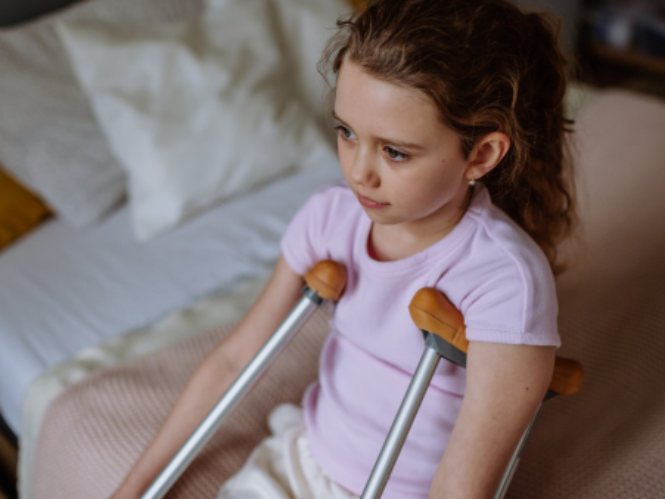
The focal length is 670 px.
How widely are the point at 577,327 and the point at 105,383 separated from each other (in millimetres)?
873

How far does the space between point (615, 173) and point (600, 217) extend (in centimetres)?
19

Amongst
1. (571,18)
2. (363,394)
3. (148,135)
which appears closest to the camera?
(363,394)

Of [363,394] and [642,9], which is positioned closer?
[363,394]

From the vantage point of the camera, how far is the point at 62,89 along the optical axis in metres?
1.62

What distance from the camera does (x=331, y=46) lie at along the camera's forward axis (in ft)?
2.96

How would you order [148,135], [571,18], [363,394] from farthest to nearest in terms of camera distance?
[571,18]
[148,135]
[363,394]

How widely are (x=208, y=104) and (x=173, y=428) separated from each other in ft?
2.82

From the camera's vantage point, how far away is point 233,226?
161 cm

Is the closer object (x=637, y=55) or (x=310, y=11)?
(x=310, y=11)

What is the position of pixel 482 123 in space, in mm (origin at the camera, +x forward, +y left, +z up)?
(759, -167, 140)

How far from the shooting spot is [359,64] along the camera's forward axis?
0.75 m

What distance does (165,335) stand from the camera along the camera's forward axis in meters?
1.32

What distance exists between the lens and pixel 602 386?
1.16 meters

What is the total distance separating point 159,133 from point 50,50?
0.38 meters

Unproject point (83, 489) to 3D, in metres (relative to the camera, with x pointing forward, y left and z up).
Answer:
(1.04, 0.39, -0.38)

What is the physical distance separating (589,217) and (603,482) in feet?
2.37

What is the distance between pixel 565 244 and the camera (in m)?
1.32

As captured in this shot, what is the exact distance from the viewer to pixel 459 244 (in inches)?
33.3

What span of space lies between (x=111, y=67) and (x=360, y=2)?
0.91 meters

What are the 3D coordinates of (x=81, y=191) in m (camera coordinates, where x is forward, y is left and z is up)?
(1.61, 0.61, 0.14)

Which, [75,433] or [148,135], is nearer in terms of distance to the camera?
[75,433]

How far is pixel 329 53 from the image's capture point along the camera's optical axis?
0.89 meters
